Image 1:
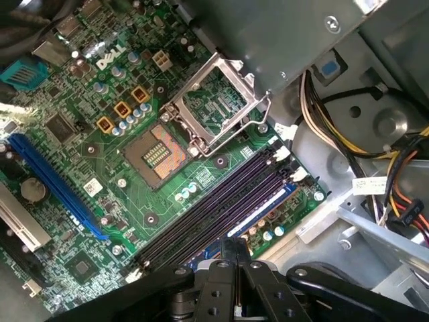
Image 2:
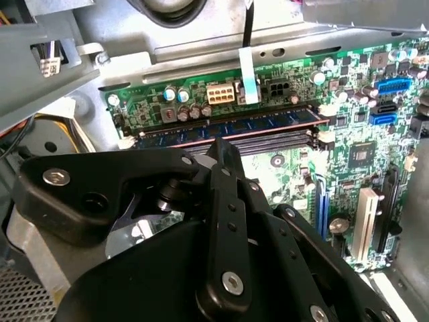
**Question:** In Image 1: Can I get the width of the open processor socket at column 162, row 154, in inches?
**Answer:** About 1.5 inches.

